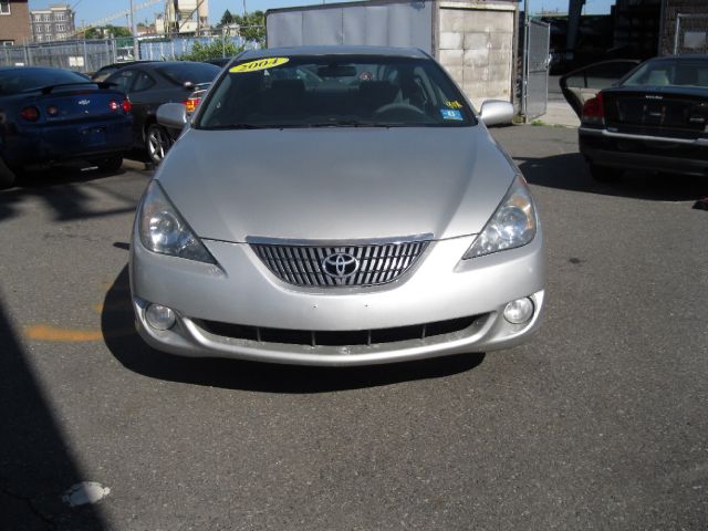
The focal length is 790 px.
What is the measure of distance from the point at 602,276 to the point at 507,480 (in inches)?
114

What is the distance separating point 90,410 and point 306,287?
1.18 meters

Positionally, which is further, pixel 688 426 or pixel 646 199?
pixel 646 199

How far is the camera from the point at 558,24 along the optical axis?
40.4 meters

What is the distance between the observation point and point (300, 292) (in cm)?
319

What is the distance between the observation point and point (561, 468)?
9.97ft

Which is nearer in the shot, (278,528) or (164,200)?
(278,528)

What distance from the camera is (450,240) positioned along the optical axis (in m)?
3.32

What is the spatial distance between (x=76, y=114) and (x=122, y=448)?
6775 millimetres

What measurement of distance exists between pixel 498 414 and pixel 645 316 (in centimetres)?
166

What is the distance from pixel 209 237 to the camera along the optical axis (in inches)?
132

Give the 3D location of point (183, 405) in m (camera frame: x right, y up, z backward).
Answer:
(-0.78, -0.64, -3.58)

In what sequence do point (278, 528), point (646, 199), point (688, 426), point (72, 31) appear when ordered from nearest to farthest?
point (278, 528) → point (688, 426) → point (646, 199) → point (72, 31)

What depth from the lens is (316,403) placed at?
359 centimetres

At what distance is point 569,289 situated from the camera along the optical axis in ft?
17.0

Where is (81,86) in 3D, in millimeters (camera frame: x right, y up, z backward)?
(-3261, 2137, -9406)

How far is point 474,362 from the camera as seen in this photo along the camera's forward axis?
4.00 metres

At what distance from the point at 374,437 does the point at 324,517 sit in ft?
1.95

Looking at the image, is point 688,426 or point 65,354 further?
point 65,354

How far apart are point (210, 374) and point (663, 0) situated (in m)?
23.3

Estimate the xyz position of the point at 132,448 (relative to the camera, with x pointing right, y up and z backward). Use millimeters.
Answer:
(-907, -748, -3215)

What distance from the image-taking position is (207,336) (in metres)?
3.39

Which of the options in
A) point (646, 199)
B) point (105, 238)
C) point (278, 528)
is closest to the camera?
point (278, 528)
